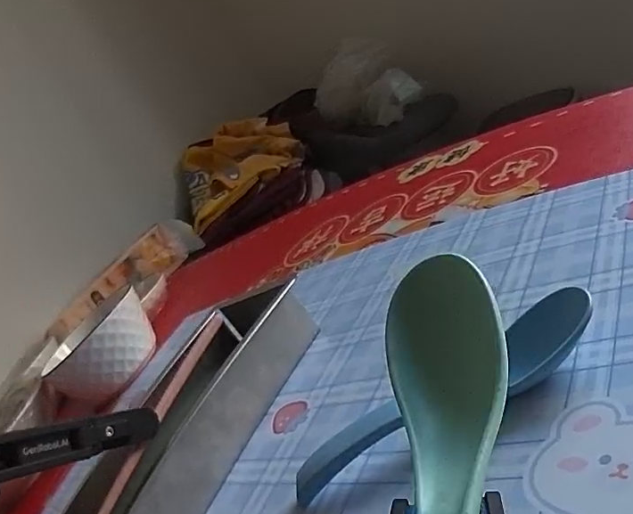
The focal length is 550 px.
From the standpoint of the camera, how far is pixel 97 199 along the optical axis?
1.040 meters

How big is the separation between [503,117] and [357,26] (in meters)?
0.438

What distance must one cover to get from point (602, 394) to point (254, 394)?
197mm

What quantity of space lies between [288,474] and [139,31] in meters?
1.234

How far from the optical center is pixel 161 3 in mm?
1266

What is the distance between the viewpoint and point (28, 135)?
958 mm

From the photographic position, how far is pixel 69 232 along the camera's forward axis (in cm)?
97.9

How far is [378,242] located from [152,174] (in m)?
0.830

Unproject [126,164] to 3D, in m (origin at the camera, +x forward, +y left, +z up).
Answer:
(1.106, 0.402, 0.207)

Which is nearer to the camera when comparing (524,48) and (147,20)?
(524,48)

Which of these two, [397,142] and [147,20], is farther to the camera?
[147,20]

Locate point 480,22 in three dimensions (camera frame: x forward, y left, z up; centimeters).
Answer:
(113.6, -33.3, 54.8)

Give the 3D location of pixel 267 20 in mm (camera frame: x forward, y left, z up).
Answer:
(1389, 159, 637)

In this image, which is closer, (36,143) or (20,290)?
(20,290)

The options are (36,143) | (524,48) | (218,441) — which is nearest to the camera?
(218,441)

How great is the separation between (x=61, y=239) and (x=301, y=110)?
59.3 cm

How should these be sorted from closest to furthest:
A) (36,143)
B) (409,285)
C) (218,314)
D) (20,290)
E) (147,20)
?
1. (409,285)
2. (218,314)
3. (20,290)
4. (36,143)
5. (147,20)

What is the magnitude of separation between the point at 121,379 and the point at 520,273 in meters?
0.437

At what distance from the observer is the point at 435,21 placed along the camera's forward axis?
1.188m

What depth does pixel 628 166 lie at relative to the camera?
1.022ft

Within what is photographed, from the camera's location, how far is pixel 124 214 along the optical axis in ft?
3.532

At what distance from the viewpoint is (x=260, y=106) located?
4.680 ft

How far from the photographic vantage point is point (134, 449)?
11.35 inches
